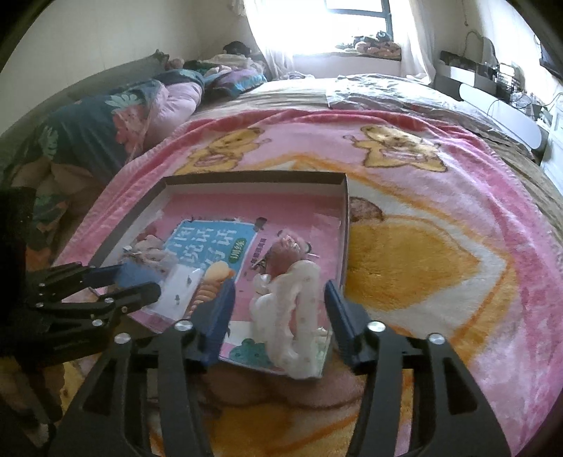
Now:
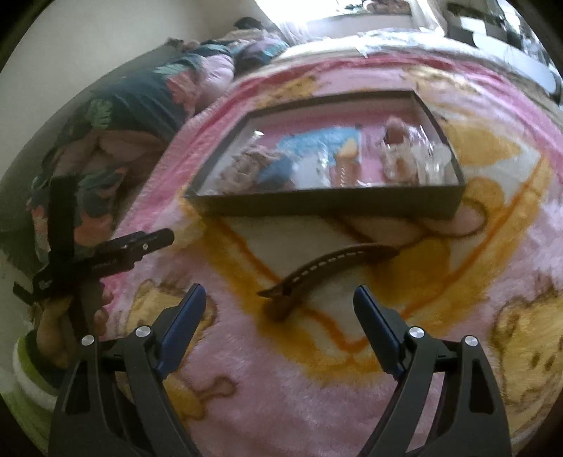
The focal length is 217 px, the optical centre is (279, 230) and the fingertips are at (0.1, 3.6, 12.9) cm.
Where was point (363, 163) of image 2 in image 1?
[238, 286]
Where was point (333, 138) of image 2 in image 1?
[224, 238]
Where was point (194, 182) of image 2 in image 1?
[98, 254]
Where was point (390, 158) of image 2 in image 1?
[257, 298]
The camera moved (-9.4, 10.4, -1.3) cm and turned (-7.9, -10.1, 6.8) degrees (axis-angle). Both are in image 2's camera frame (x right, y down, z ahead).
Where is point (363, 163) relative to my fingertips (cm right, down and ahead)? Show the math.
Match in image 1: (238, 286)
Lens distortion: too large to triangulate
Estimated depth ≈ 22.2 cm
Right of the camera ≈ 9.5 cm
Down from the camera ≈ -7.5 cm
Offset = (right, down, depth) - fingertips = (9.5, -7.5, 22.2) - (0.1, 3.6, 12.9) = (9.4, -11.1, 9.3) cm
Between the fingers? no
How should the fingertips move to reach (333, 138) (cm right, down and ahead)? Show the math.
Match in image 1: (224, 238)
Lens distortion: too large to triangulate
Estimated depth ≈ 26.8 cm
Right of the camera ≈ 7.4 cm
Down from the camera ≈ -12.6 cm
Offset = (right, down, depth) - fingertips = (7.4, -12.6, 26.8) - (0.1, 3.6, 12.9) = (7.3, -16.2, 13.9) cm
Between the fingers? no
